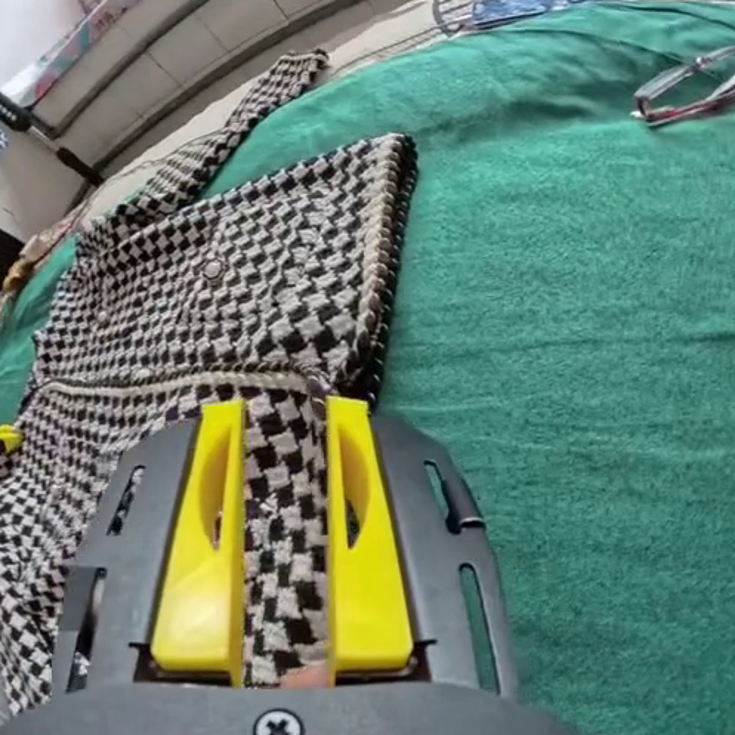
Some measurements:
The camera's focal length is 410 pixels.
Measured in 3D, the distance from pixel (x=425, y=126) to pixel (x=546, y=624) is 386 mm.
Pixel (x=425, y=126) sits 353 mm from the camera.
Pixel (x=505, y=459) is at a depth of 211 mm.
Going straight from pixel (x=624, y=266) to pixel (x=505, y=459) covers 136 mm.
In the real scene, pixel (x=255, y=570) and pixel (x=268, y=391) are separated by 110 mm, point to point.
